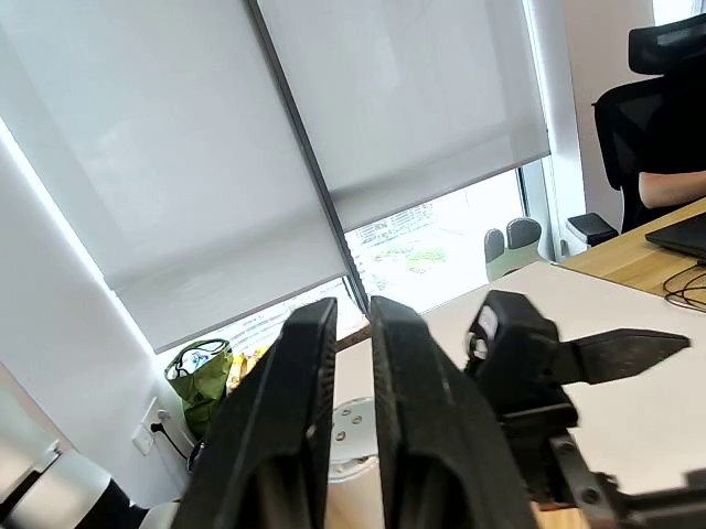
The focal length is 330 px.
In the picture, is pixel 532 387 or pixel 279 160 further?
pixel 279 160

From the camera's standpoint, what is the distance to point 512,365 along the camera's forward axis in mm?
148

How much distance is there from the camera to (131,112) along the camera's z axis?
123.9cm

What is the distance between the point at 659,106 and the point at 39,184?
2.122 m

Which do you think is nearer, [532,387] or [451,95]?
[532,387]

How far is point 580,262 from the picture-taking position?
0.690m

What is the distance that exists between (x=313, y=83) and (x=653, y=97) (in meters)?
1.179

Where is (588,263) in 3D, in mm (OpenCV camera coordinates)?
(474, -39, 675)

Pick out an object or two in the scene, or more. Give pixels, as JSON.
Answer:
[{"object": "windows", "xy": [420, 131]}]

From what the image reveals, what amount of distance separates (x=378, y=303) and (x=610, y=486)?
0.436ft

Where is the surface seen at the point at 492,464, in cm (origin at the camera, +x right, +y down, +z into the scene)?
(2.3, 2.9, 5.4)

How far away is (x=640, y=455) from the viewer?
0.323m

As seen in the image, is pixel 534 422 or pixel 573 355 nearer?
pixel 534 422

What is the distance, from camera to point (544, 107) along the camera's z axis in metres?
1.500

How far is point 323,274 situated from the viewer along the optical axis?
5.297 feet

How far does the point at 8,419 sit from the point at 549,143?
1.908m

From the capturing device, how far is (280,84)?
4.361 feet

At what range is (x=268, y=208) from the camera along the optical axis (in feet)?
4.794
